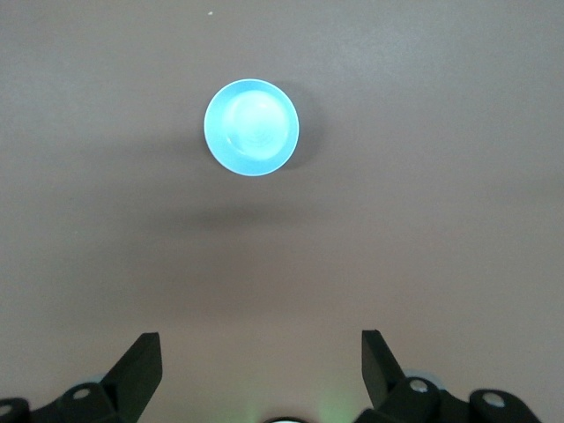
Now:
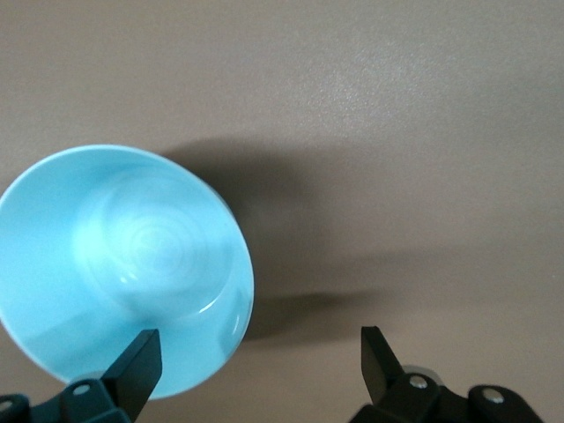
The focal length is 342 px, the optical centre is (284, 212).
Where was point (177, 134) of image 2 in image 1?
[273, 74]
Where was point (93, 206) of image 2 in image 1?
[235, 101]
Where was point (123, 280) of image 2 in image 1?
[242, 136]
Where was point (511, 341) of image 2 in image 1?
[401, 174]
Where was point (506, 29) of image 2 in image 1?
[405, 43]
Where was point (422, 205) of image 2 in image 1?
[368, 111]
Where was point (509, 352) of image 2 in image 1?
[400, 179]
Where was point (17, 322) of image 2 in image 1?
[209, 142]
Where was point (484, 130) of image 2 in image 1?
[395, 82]
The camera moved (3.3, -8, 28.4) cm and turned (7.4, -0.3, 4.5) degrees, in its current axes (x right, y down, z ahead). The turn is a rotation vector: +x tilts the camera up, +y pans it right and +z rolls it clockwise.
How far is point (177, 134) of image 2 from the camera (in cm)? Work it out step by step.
Same point in image 1: (273, 74)
Lens distortion: small
With the camera's turn undone = (273, 74) rotated by (-7.4, 0.3, -4.5) degrees = (267, 124)
Parallax in x = 267 - 177 = 90 px
Pixels from centre = 267 - 284 = -17 px
Depth = (focal length * move right - pixels from centre * move ahead) / parallax = (342 * 3.3 - (-17) * 28.4) / 90 = (1128.6 - (-482.8)) / 90 = 1611.4 / 90 = 17.9 cm
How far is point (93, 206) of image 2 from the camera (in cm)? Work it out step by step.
Same point in image 1: (235, 101)
Lens distortion: small
With the camera's turn undone = (235, 101) rotated by (-7.4, 0.3, -4.5) degrees = (232, 152)
Parallax in x = 232 - 93 = 139 px
Pixels from centre = 232 - 284 = -52 px
Depth = (focal length * move right - pixels from centre * move ahead) / parallax = (342 * 3.3 - (-52) * 28.4) / 139 = (1128.6 - (-1476.8)) / 139 = 2605.4 / 139 = 18.7 cm
